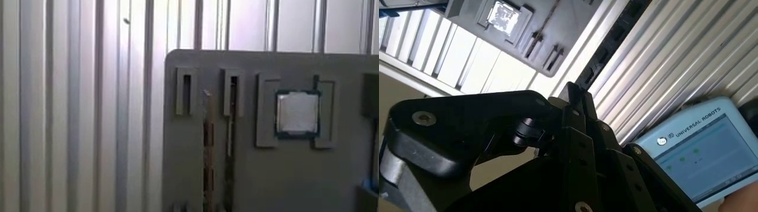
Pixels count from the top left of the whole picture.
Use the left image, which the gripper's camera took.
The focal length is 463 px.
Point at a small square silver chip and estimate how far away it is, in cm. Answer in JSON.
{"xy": [297, 113], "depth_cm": 35.8}
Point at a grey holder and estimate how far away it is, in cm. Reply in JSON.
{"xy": [266, 198], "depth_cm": 37.6}
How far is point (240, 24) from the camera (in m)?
0.370
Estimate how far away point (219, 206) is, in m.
0.370
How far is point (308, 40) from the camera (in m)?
0.372
